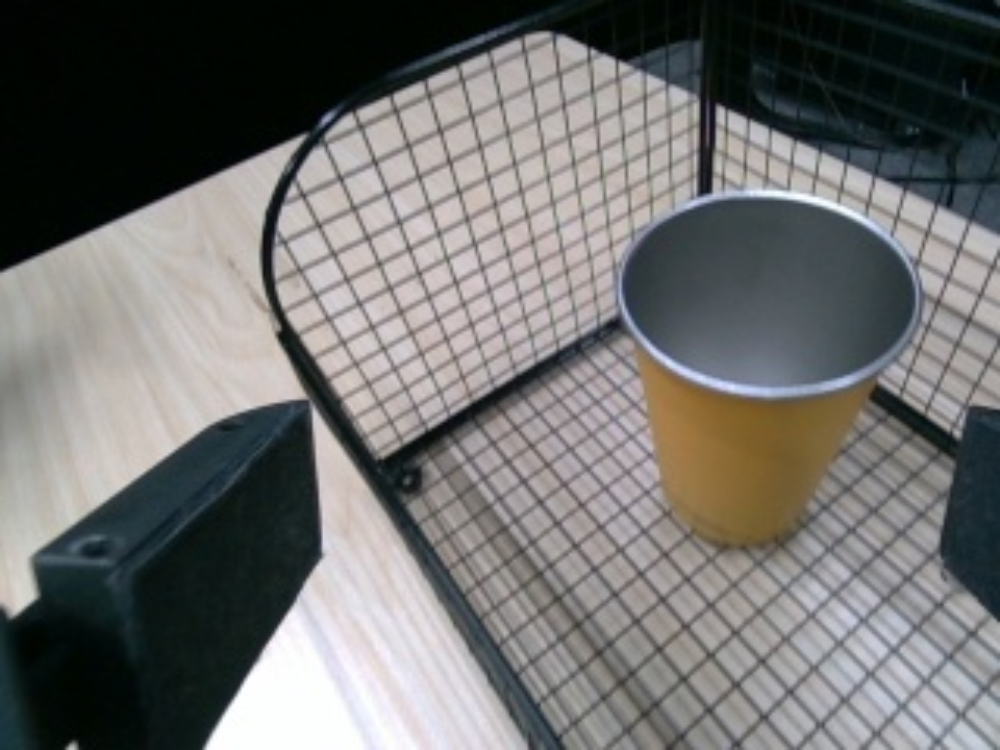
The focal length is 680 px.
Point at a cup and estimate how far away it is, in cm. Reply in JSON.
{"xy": [757, 423], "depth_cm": 18.1}
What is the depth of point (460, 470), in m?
0.305
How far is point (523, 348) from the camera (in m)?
0.350
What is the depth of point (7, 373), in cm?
39.1
